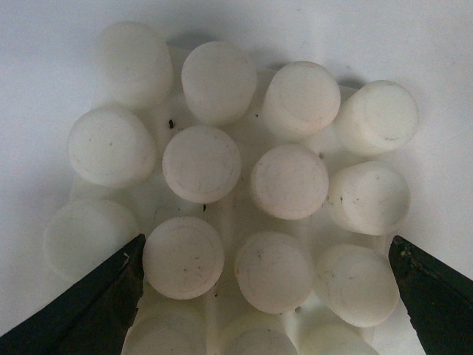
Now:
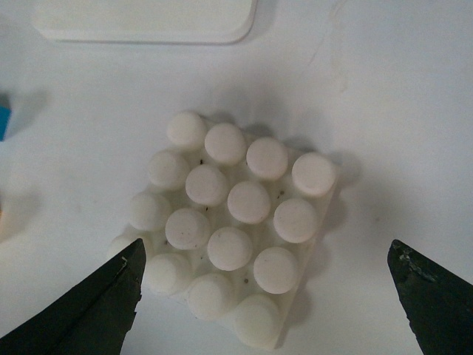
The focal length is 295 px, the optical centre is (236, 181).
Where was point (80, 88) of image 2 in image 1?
out of view
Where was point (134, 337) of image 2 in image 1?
out of view
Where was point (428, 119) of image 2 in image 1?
out of view
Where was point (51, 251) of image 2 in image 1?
out of view
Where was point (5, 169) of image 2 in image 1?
out of view
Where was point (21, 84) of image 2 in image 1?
out of view
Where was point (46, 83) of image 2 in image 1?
out of view
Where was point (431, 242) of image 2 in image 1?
out of view
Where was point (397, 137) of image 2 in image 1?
out of view
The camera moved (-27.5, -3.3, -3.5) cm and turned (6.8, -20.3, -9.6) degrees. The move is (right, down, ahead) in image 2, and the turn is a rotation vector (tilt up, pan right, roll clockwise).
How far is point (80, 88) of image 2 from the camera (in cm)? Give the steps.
Same point in image 1: out of view, so can't triangulate
Depth ≈ 28.8 cm
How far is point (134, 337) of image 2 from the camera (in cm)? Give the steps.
Same point in image 1: out of view, so can't triangulate
Depth ≈ 21.9 cm
